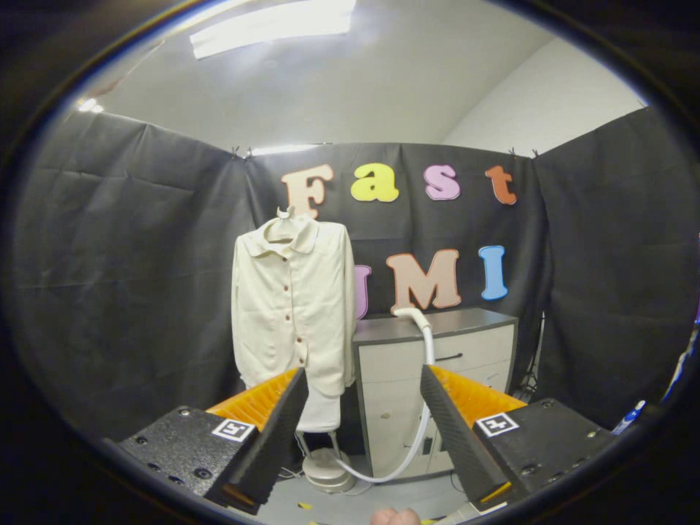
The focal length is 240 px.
Between the spot at pixel [281, 205] and the shirt at [293, 313], what's the distance?
A: 68.3cm B: 220.4cm C: 122.7cm D: 395.9cm
A
Distance from camera to the shirt at [293, 313]: does it exceed 50cm?
A: Yes B: No
A
How much distance separates the camera from the spot at pixel [195, 176]?
A: 84.0cm B: 39.3cm
A
